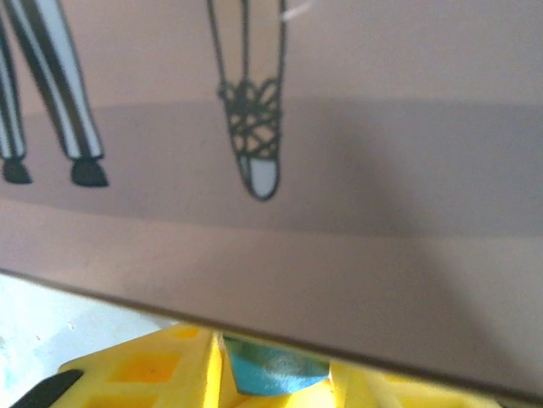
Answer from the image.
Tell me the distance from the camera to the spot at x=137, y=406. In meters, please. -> 0.065
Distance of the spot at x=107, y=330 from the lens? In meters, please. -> 0.215
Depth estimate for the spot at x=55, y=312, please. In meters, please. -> 0.234
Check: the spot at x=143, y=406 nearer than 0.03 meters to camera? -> nope
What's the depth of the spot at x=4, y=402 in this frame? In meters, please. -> 0.316
